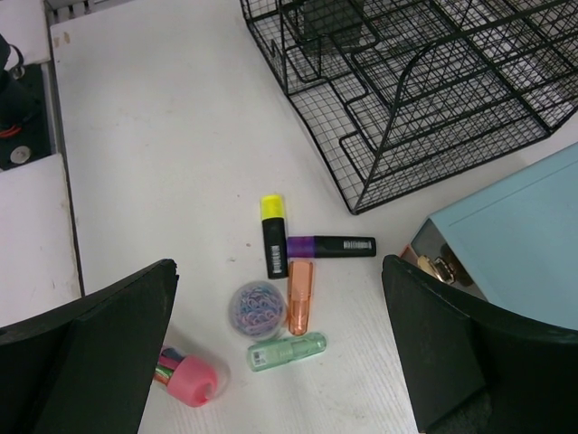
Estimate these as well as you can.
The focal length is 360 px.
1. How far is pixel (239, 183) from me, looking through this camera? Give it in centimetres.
48 centimetres
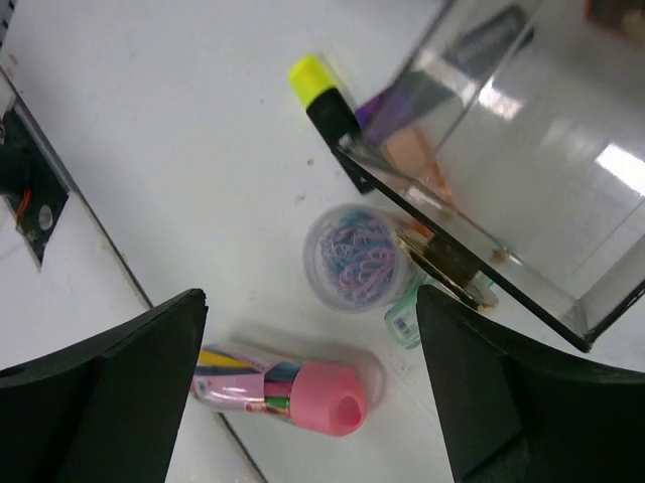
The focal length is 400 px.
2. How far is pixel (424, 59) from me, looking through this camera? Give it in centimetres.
24 centimetres
